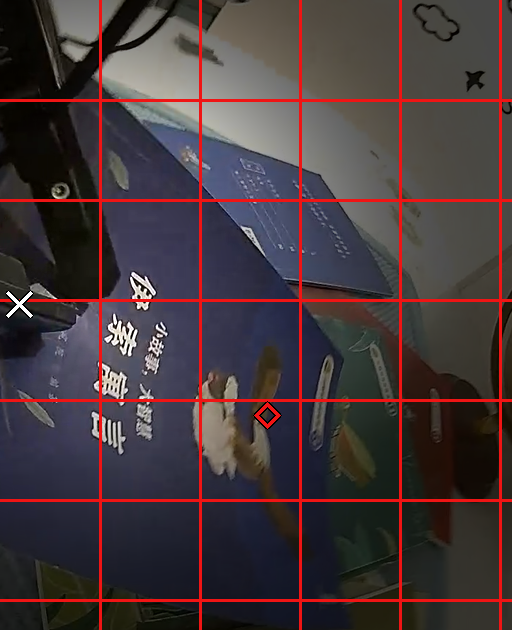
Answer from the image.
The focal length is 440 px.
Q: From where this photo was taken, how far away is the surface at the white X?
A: approx. 8.5 centimeters
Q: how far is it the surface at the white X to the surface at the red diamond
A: approx. 13.4 centimeters
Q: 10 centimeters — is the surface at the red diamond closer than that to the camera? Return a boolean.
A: false
